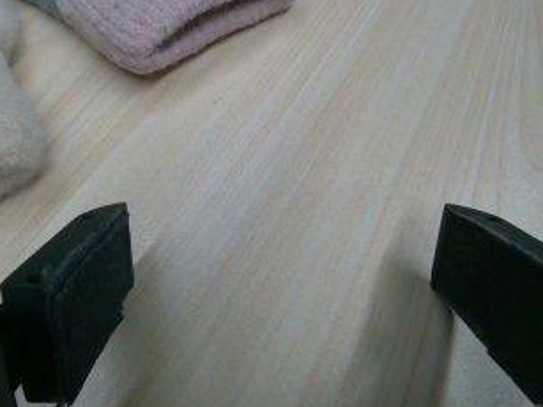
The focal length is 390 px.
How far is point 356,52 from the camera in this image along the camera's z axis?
0.15 meters

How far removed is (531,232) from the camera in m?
0.12

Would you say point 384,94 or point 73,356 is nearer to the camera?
point 73,356

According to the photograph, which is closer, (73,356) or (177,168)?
(73,356)

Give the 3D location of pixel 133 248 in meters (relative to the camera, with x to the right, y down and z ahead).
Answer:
(-0.039, 0.013, 0.106)

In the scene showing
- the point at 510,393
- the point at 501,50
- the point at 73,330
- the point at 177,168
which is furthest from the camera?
the point at 501,50

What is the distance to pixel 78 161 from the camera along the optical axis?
11.7cm

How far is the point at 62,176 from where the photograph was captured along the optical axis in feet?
0.38

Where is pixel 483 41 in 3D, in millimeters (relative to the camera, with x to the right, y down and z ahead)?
(82, -63, 153)

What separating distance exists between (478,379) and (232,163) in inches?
3.44

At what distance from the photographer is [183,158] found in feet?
0.40

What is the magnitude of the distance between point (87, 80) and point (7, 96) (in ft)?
0.11

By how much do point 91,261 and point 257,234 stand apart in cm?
5.1

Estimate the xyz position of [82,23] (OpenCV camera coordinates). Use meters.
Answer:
(-0.066, -0.063, 0.129)

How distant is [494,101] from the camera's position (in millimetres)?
138

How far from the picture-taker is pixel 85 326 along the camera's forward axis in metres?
0.07

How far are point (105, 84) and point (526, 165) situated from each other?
144 mm

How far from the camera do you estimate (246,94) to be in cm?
13.4

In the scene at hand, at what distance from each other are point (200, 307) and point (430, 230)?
6.9 cm

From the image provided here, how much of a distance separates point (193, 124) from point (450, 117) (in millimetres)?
87

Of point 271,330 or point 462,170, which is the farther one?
point 462,170

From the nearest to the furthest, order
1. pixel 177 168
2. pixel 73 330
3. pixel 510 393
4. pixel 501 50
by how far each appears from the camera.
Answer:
pixel 73 330
pixel 510 393
pixel 177 168
pixel 501 50

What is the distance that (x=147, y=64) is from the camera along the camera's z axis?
12.3 cm
